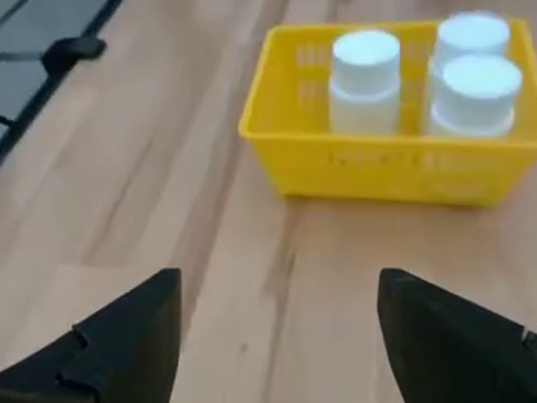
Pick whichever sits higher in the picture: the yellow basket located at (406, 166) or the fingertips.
The yellow basket located at (406, 166)

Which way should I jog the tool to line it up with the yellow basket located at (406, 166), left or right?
Right

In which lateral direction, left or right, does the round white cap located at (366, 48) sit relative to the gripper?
Right

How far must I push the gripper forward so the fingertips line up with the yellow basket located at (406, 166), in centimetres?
15.4 centimetres

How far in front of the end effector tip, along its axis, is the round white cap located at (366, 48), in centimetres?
18.9 centimetres

